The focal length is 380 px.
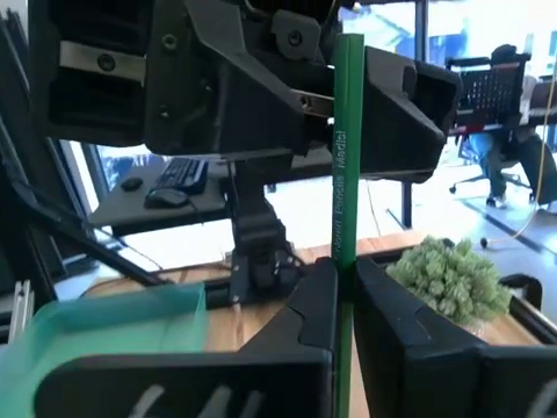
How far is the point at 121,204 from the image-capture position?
1.09 metres

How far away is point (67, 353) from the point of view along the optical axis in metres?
0.59

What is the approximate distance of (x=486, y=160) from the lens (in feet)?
9.59

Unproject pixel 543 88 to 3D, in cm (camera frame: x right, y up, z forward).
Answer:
(171.2, 77.7, 227.5)

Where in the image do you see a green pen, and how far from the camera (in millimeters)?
(341,174), 96 millimeters

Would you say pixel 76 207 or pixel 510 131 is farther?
pixel 76 207

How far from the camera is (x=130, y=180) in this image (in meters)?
1.25

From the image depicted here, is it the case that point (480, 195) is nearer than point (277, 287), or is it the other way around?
point (277, 287)

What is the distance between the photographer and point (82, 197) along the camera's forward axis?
127.25 inches

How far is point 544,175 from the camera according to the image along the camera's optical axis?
2749 millimetres

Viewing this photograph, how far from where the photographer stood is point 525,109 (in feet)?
7.33

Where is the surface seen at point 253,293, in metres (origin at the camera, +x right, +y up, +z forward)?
(-0.042, -0.148, 0.667)

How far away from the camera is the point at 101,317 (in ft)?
2.09

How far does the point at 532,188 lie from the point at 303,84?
131.34 inches

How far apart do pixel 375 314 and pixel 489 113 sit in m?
2.58

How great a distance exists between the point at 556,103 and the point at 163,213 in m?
2.63

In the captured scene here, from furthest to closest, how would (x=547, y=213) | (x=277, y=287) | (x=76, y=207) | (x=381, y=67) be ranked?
(x=76, y=207), (x=547, y=213), (x=277, y=287), (x=381, y=67)

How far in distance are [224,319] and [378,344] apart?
23.36 inches
